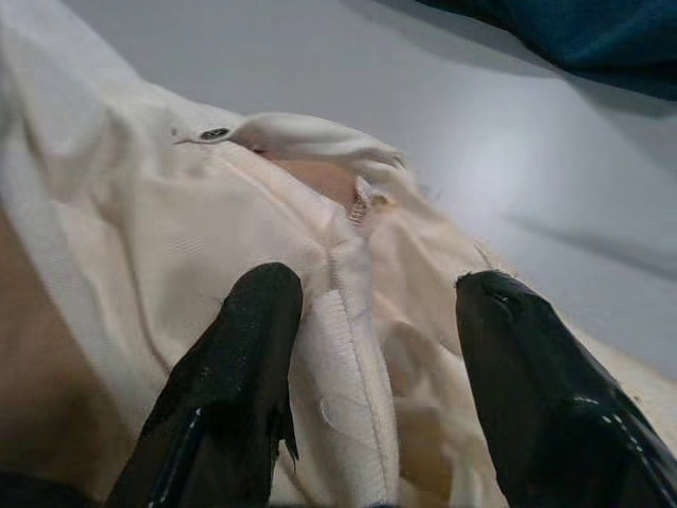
How far away from the viewer does the cream fabric at [160, 211] sit in centimetres? A rough figure will do. about 13 cm
What's the spatial distance between point [321, 127] and point [522, 40] in centimetres? A rough figure will do. about 17 cm
Say whether point [258, 195] sits closer to the lens than point [397, 85] does. yes
Estimate how far from the lens point [498, 430] is. Use centimetres. A rough figure will do. about 8 cm
How much is the distance from the cream fabric at [160, 211] to point [258, 195] in centimetres? A rough figure will do. about 3 cm
From where the camera is, is point [522, 40] the more distant one compared to point [321, 127]? yes
Camera distance of point [530, 265] in centimetres? A rough figure will do. about 18 cm
How far is it from point [498, 430] over to point [258, 122] in centimetres? A rough figure will do. about 14 cm
